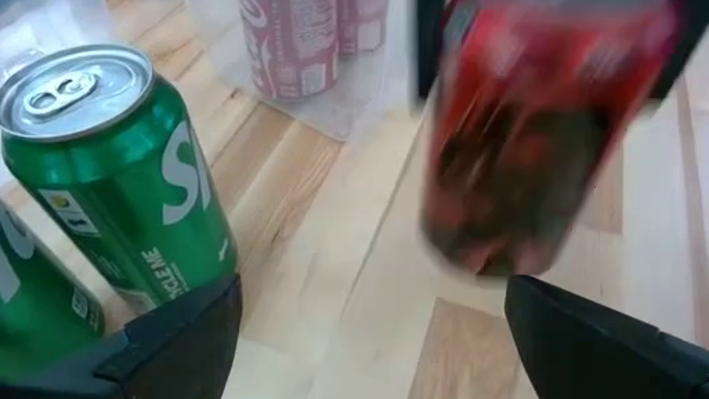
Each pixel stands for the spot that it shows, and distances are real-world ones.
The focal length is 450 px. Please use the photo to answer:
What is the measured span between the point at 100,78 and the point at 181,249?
0.074 metres

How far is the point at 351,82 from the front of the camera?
0.342m

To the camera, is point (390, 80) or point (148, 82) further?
point (390, 80)

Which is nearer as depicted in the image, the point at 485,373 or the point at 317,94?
the point at 485,373

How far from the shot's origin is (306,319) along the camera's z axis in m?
0.227

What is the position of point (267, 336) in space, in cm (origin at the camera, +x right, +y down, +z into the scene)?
(-4.4, 6.9, 22.2)

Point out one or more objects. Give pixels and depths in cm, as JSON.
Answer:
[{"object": "green cans", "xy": [114, 173], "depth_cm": 14.6}]

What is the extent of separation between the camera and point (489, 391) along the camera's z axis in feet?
0.672

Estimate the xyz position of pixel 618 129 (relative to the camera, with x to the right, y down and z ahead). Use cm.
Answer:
(7.6, -2.0, 13.3)

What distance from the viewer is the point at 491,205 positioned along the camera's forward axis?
0.156 m

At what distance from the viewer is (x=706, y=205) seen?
276mm

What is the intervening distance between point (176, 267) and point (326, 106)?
7.30 inches

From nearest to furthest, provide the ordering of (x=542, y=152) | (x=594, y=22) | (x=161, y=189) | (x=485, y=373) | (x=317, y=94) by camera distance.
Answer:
1. (x=594, y=22)
2. (x=542, y=152)
3. (x=161, y=189)
4. (x=485, y=373)
5. (x=317, y=94)

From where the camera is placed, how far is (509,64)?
12.6cm

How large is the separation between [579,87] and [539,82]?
1.0cm

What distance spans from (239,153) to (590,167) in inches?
8.89

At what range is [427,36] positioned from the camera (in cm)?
15.1

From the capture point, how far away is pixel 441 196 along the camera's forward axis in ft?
0.552
